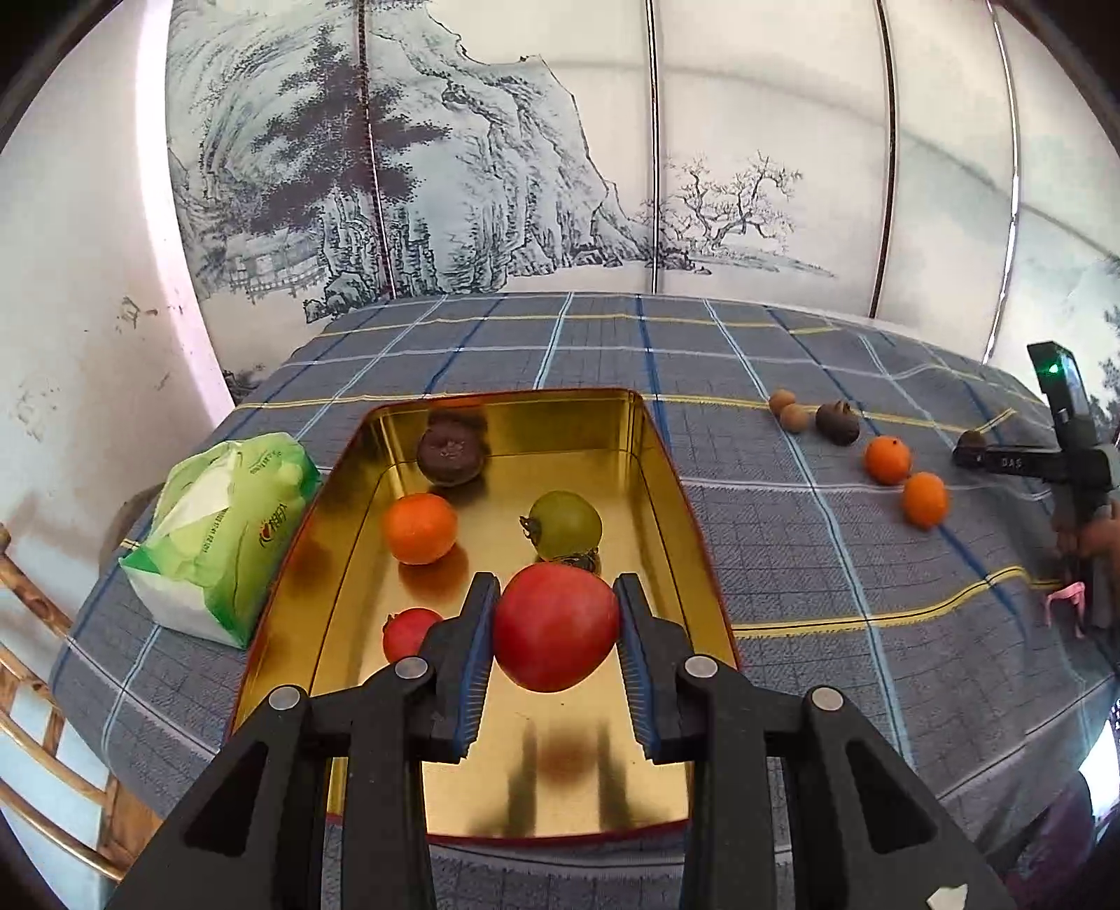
Tell me which of the open tin located at <650, 448> and the painted folding screen located at <489, 141> is more distant from the lens. Format: JSON
Answer:
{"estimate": "painted folding screen"}
I'm curious how wide the green fruit located at <565, 526> is. [cm] Format: JSON
Answer:
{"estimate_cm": 3.3}
Please compute the straight-line distance between the small red fruit located at <408, 630> and the red tomato-like fruit located at <556, 626>. [cm] Format: JSON
Answer:
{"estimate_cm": 8.9}
Range to the green tissue pack located at <224, 531>? [cm] Format: JSON
Answer:
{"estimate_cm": 16.7}
Find the true width of the dark brown fruit located at <449, 456>. [cm] Format: JSON
Answer:
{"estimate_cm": 4.3}
